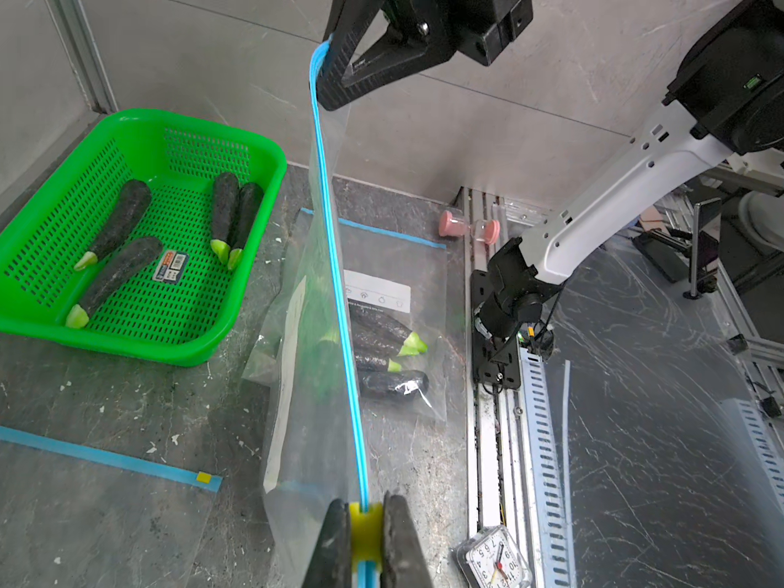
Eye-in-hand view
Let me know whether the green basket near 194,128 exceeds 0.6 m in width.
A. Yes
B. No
B. No
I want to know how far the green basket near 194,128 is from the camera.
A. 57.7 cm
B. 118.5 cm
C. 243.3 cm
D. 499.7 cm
A. 57.7 cm
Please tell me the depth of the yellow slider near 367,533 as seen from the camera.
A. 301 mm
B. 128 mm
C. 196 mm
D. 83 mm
D. 83 mm
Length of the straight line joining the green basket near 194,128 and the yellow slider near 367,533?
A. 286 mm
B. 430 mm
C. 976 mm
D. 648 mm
D. 648 mm
